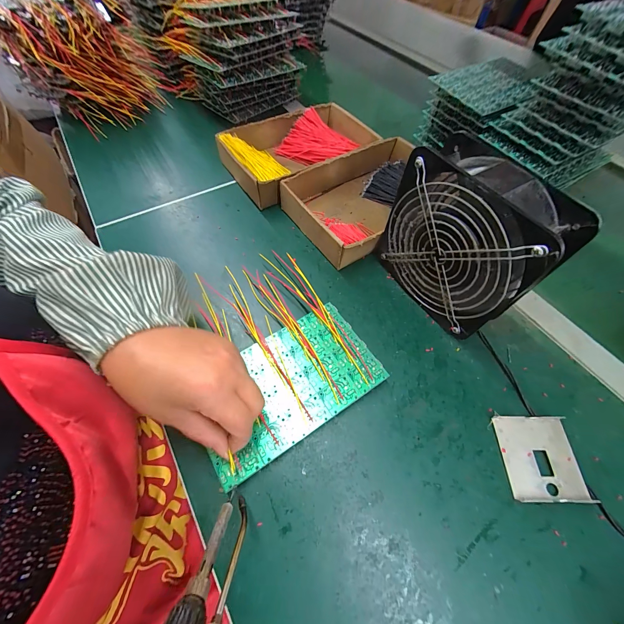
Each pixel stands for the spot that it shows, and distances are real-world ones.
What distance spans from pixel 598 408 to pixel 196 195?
1.859 feet

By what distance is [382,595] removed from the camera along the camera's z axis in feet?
0.673

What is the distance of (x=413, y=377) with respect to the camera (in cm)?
29.2

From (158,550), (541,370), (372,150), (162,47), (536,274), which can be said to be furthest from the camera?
(162,47)

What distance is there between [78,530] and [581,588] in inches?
13.79

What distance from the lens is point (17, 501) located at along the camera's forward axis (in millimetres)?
159

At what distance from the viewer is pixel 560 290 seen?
377 mm

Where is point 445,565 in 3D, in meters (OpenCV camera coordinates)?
(0.104, 0.198, 0.216)

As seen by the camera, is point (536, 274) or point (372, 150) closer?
point (536, 274)

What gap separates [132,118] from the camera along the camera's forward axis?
1.732 ft

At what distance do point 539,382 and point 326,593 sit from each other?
0.282 m

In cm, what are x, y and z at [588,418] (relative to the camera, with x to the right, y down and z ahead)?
(27.9, 10.7, 27.8)

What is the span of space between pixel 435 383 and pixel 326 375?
116 mm

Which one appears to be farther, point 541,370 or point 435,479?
point 541,370

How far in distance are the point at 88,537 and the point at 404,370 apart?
0.270 metres

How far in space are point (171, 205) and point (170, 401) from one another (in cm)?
34.6

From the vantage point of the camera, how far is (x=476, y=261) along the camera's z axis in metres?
0.244

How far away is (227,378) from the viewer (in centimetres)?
18.8

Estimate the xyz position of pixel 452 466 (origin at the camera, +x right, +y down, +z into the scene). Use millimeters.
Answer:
(127, 140, 251)

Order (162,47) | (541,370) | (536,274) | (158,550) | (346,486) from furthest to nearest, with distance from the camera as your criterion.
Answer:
1. (162,47)
2. (541,370)
3. (158,550)
4. (346,486)
5. (536,274)

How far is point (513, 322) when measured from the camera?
12.98 inches

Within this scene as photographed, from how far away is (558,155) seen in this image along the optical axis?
342 mm

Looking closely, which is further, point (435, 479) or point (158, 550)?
point (158, 550)
